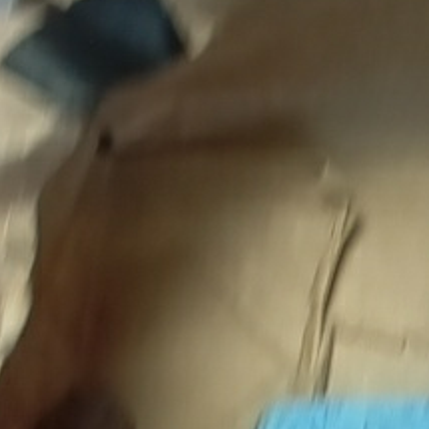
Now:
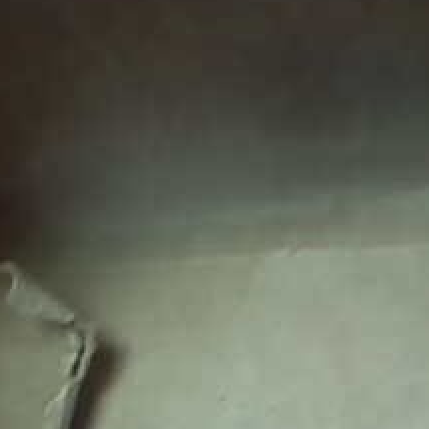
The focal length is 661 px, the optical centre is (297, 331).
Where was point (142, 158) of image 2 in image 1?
[383, 98]
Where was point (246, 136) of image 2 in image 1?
out of view
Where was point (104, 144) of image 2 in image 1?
[361, 87]
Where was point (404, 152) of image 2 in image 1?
out of view
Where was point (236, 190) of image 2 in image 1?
out of view
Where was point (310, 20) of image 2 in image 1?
out of view
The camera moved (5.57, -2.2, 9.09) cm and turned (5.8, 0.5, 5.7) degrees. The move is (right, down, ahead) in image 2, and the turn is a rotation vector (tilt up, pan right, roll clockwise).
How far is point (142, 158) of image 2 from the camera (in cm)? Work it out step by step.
Match in image 1: (383, 98)
Lens distortion: small
Without the rotation = (383, 98) rotated by (-5.8, -0.5, -5.7) degrees = (355, 164)
Disparity in x = 355 - 142 = 213 px
Pixels from centre = 355 - 297 = 58 px
Depth = (focal length · move right - pixels from centre · move ahead) / disparity = (661 · 5.57 - 58 · 9.09) / 213 = (3681.77 - 527.22) / 213 = 3154.55 / 213 = 14.8 cm
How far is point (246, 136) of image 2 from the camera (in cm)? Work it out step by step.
Match in image 1: out of view, so can't triangulate
Depth ≈ 14.4 cm
